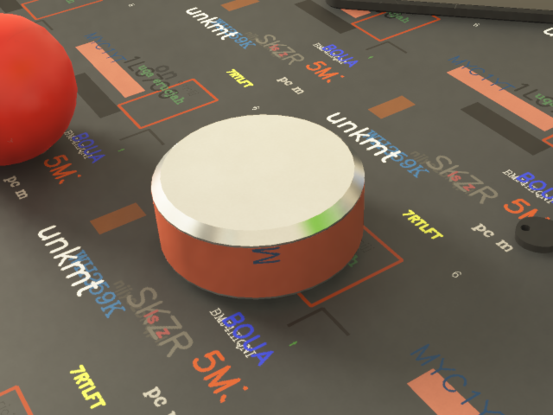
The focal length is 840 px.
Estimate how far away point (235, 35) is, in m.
0.50
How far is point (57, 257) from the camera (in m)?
0.35
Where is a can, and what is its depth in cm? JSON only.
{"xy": [259, 206], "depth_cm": 31.4}
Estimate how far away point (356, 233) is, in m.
0.33
